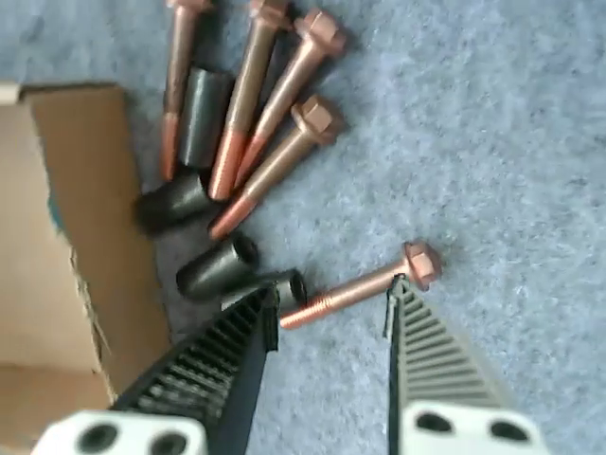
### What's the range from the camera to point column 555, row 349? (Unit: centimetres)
Approx. 17.7 centimetres.

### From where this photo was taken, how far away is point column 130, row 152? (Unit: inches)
Approx. 7.1 inches.

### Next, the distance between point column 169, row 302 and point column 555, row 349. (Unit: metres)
Approx. 0.175 metres.

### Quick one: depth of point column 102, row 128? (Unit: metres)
Approx. 0.164 metres.

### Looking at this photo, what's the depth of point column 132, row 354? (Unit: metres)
Approx. 0.181 metres.

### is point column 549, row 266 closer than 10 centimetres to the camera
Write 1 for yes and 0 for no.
0

